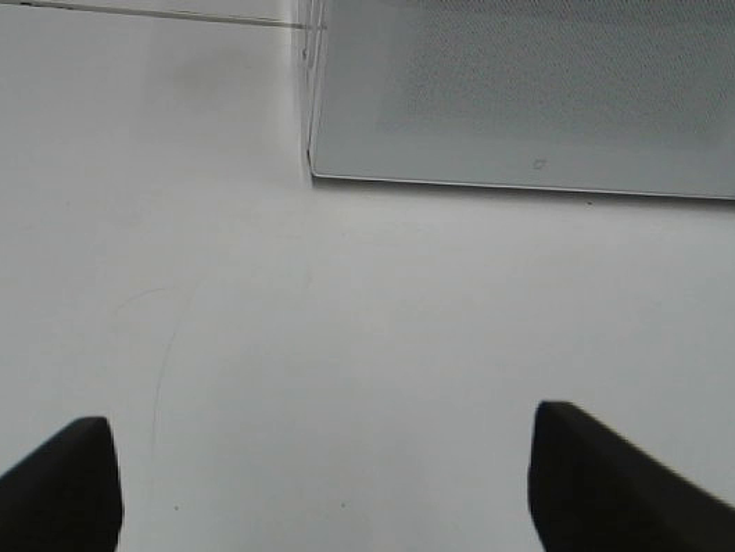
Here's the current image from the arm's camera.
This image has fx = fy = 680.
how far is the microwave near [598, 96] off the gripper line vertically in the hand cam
up 38 millimetres
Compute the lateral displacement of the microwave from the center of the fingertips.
right 187 millimetres
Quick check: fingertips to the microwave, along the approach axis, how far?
374 millimetres
